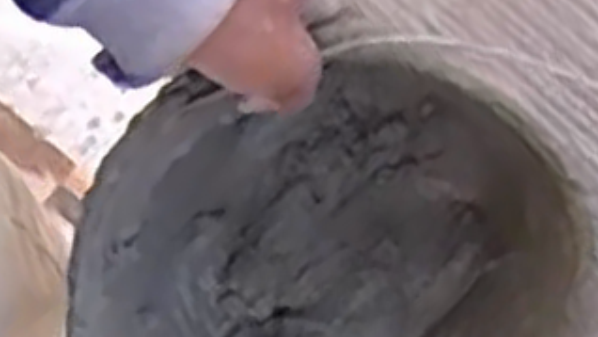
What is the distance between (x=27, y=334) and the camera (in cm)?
73.5

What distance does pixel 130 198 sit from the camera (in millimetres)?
637

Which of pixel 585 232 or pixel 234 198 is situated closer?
pixel 585 232

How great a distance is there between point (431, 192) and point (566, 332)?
0.150 meters

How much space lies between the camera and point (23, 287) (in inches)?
27.56

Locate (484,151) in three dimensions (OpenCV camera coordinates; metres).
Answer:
(0.102, -0.009, 0.762)

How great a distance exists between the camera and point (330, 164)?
29.75 inches

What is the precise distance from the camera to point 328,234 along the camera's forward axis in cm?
77.1

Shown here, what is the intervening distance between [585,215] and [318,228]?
0.611ft

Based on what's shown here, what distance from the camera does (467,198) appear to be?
0.776m

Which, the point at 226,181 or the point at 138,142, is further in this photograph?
the point at 226,181

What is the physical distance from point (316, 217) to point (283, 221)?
2.0 centimetres

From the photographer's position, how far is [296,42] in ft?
1.854

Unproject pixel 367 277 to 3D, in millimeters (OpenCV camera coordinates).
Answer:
(39, 61, 769)

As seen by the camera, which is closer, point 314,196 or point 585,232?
point 585,232

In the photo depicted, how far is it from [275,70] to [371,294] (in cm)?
23.9

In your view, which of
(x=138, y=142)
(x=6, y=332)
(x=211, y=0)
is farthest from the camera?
(x=6, y=332)

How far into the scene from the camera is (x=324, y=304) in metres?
0.759

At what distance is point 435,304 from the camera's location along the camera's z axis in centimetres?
79.5

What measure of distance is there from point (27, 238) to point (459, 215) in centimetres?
24.6

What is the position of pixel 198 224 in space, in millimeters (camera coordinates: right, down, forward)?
(-55, 31, 745)

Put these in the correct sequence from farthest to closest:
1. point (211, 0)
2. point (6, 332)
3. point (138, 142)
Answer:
point (6, 332), point (138, 142), point (211, 0)

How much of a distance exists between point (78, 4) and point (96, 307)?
173 millimetres
